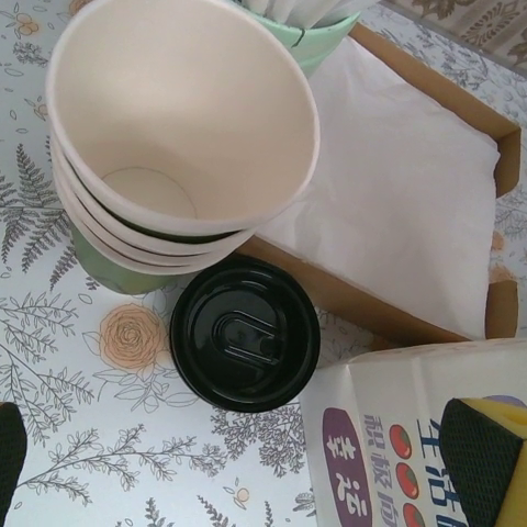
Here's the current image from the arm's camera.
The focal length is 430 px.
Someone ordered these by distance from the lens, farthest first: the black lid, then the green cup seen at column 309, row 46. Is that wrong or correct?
Correct.
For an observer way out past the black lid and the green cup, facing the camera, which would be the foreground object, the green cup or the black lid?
The black lid.
